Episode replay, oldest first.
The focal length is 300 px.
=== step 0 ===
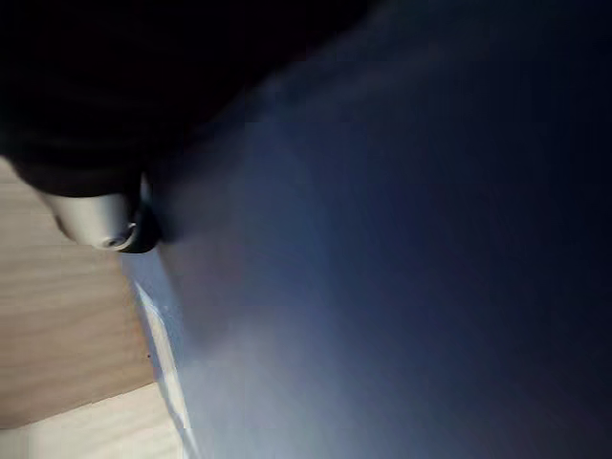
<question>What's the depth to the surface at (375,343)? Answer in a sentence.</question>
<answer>From where the picture was taken, the surface at (375,343) is about 4.8cm away.</answer>
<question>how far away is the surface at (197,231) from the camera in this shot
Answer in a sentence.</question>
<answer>From where the picture was taken, the surface at (197,231) is about 8.8cm away.</answer>
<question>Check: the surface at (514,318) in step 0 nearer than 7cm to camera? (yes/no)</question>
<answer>yes</answer>
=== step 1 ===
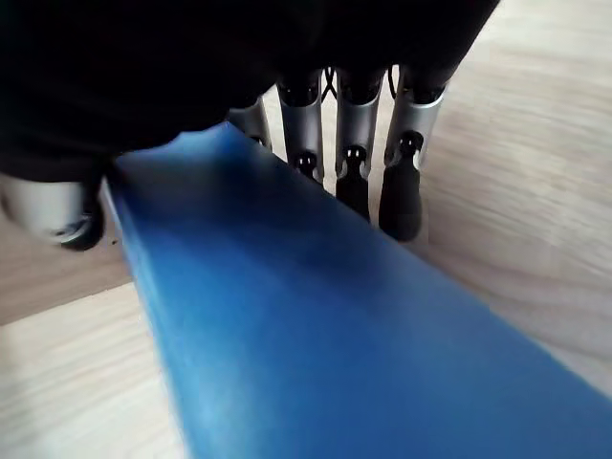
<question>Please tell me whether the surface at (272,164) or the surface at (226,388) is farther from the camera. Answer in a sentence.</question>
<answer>Given the surface at (272,164) and the surface at (226,388), the farther one from the lens is the surface at (272,164).</answer>
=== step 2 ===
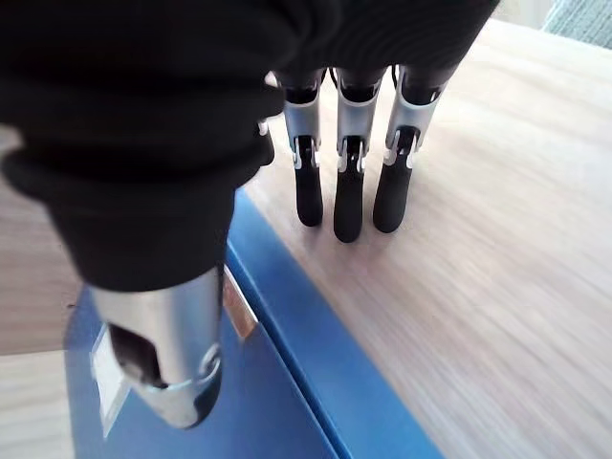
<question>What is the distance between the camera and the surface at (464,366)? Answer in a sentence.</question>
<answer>Looking through the camera, the surface at (464,366) is about 11.0cm away.</answer>
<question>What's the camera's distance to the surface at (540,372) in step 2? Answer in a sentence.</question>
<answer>Along the camera's viewing axis, the surface at (540,372) in step 2 is 10.1cm out.</answer>
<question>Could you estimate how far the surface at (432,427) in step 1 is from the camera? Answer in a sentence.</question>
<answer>From the look of it, the surface at (432,427) in step 1 is 5.5cm from the camera.</answer>
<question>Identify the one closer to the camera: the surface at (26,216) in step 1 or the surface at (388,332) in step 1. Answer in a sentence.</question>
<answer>In the depth comparison of the surface at (26,216) in step 1 and the surface at (388,332) in step 1, the closer one is the surface at (388,332) in step 1.</answer>
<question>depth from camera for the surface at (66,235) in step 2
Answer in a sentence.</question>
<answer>The camera sees the surface at (66,235) in step 2 at a depth of 5.6cm.</answer>
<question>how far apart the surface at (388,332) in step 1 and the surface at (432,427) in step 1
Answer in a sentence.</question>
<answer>The direct distance between the surface at (388,332) in step 1 and the surface at (432,427) in step 1 works out to 1.8cm.</answer>
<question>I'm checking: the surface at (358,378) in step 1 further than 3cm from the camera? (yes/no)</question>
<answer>yes</answer>
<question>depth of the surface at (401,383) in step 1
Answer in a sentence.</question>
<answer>The camera is separated from the surface at (401,383) in step 1 by 5.4cm.</answer>
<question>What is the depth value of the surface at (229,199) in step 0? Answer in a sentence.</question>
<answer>The surface at (229,199) in step 0 is at a depth of 6.8cm.</answer>
